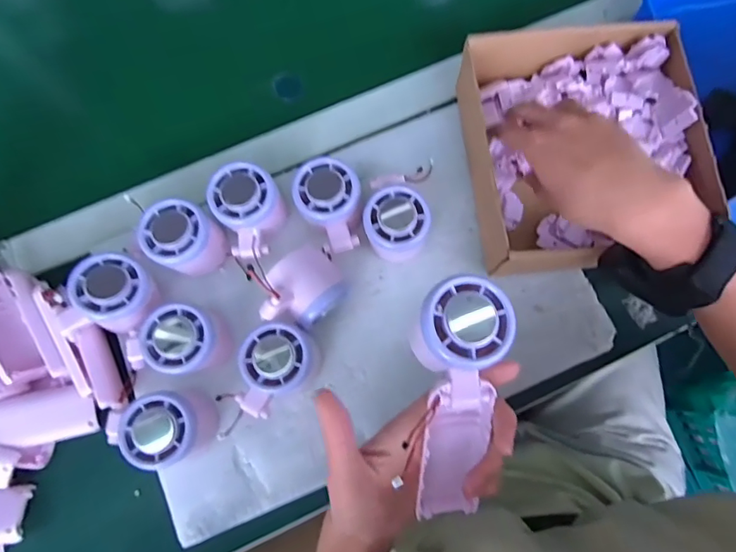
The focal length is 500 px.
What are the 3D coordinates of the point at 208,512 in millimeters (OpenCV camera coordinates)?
(-132, 198, 433)

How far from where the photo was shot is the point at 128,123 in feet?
3.163

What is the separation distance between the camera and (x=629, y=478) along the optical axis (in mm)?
513

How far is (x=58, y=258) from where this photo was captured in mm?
494

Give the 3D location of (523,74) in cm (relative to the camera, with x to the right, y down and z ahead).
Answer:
(15.2, -19.5, 47.0)

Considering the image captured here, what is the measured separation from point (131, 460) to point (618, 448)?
490 millimetres

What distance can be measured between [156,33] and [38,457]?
29.26 inches

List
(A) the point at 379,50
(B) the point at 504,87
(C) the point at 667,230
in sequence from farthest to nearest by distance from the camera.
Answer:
(A) the point at 379,50 → (B) the point at 504,87 → (C) the point at 667,230

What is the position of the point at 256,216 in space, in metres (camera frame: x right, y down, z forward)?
(-0.092, -0.049, 0.429)

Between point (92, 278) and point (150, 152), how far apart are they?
2.161 feet

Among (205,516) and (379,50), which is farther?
(379,50)

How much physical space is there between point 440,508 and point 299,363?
5.86 inches

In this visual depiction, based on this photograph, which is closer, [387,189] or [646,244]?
[646,244]

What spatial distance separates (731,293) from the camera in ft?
0.988

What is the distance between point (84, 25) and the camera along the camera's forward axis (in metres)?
0.854

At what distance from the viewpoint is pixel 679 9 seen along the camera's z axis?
1.773 ft

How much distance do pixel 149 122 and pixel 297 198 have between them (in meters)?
0.685

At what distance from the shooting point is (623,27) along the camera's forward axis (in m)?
0.429

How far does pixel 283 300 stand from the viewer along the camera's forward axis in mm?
399

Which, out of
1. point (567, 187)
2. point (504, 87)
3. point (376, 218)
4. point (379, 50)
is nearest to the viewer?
point (567, 187)

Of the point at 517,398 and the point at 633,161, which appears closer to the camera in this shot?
the point at 633,161

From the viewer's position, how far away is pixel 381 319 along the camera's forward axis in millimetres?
454

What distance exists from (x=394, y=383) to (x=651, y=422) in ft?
1.115
